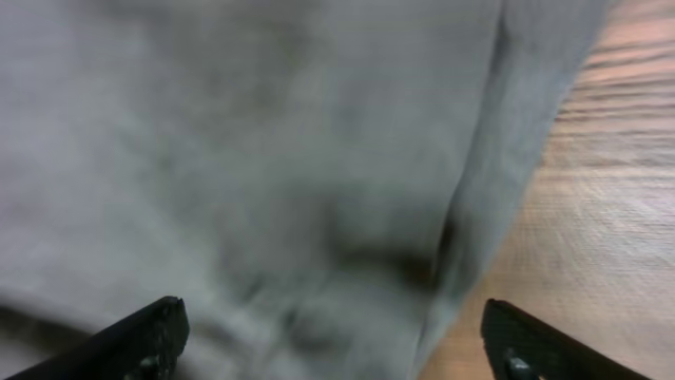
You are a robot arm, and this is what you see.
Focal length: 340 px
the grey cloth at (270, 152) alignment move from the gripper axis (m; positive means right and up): [-0.017, 0.042]
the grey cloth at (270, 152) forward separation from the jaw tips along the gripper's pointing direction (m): 0.015
